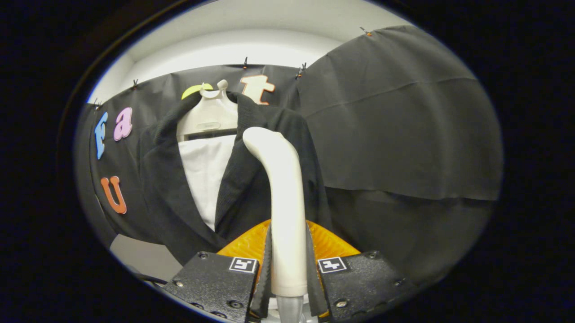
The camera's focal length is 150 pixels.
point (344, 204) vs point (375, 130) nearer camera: point (375, 130)
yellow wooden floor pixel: Yellow wooden floor not visible.
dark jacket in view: Yes.
